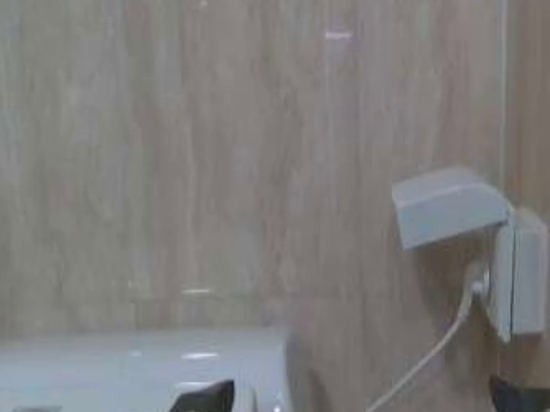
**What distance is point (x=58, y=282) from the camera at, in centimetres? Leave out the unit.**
73

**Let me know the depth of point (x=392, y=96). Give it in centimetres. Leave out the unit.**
66

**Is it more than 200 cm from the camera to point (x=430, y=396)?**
No.

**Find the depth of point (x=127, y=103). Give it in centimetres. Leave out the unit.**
70

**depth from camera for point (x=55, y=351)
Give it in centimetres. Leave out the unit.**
61

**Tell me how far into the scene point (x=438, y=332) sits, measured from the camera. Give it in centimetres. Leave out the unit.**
68

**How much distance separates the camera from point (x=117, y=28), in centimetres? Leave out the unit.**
69

